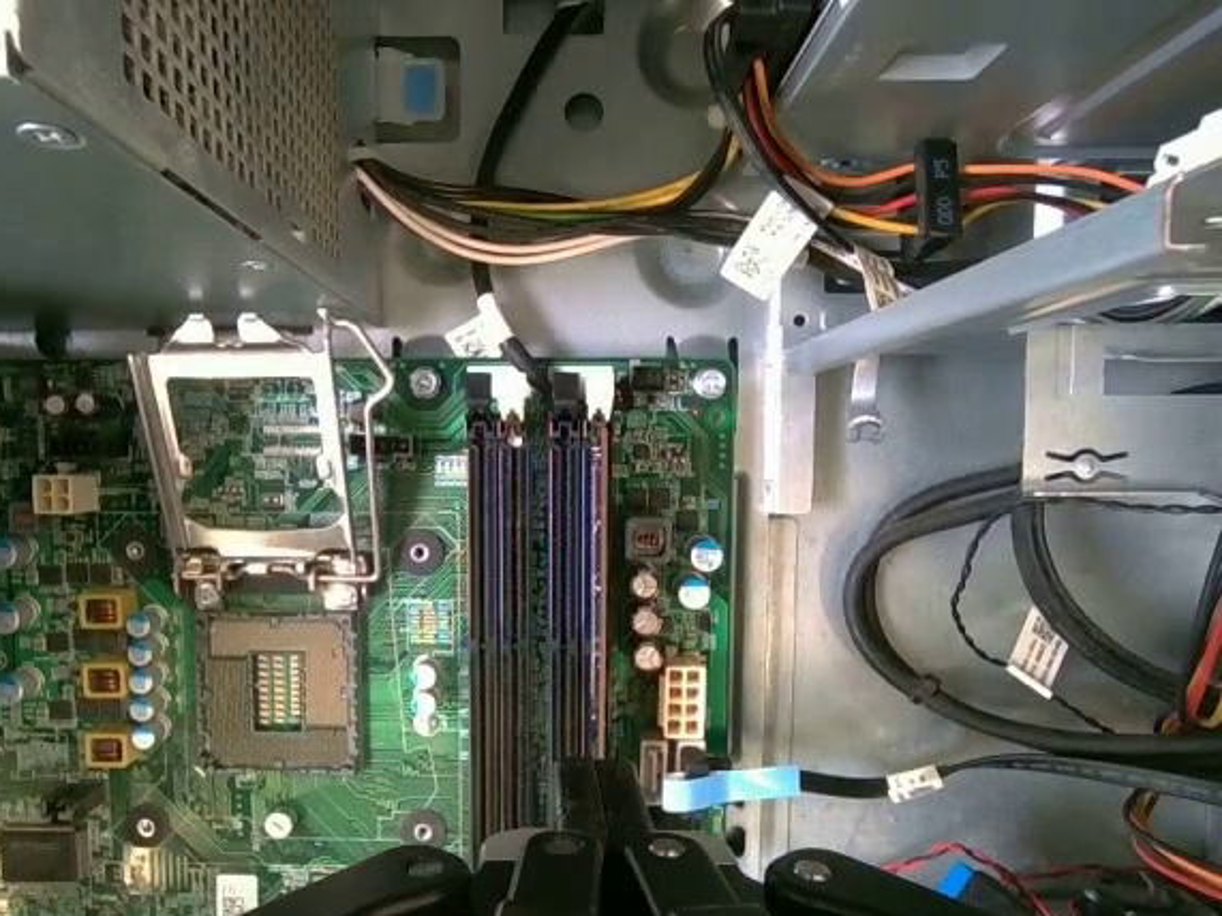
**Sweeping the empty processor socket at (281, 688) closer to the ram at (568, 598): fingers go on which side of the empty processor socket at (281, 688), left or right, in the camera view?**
left

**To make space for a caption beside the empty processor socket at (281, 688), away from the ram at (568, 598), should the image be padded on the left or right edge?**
left

